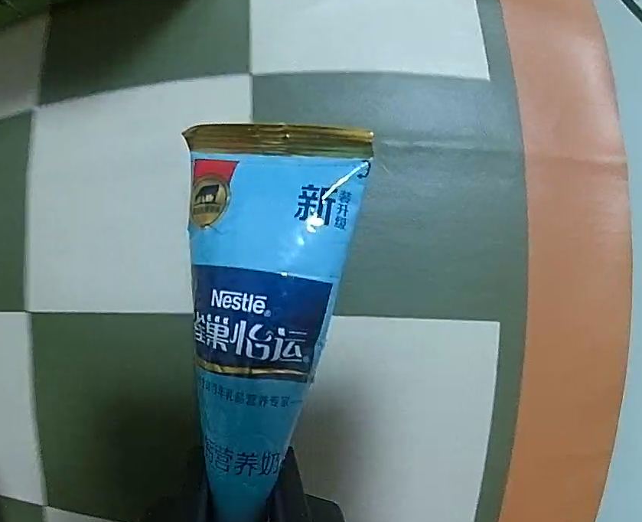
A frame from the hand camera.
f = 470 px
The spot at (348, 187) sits 76 mm from the camera.
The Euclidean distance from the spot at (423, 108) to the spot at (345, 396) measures 104 mm.
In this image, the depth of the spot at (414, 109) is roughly 160 mm.
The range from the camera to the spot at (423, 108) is 160 mm.
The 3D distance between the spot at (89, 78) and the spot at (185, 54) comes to 40 mm.
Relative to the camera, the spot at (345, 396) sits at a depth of 157 mm.
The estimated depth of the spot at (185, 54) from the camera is 160 mm.
